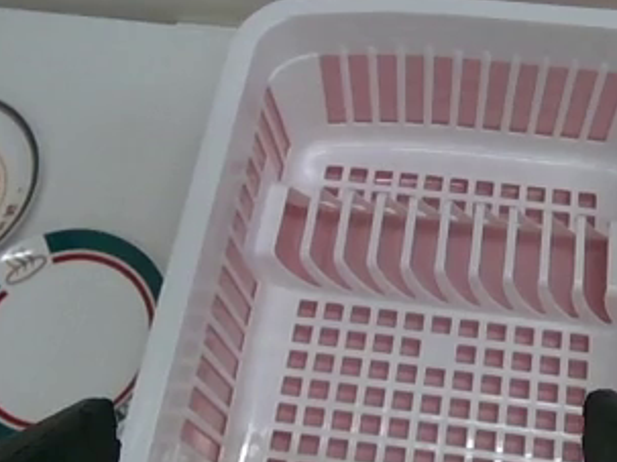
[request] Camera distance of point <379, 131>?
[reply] 64 centimetres
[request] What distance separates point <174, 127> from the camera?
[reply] 71 centimetres
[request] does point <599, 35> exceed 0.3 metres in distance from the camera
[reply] Yes
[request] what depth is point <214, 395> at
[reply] 51 centimetres
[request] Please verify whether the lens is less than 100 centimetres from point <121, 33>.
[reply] Yes
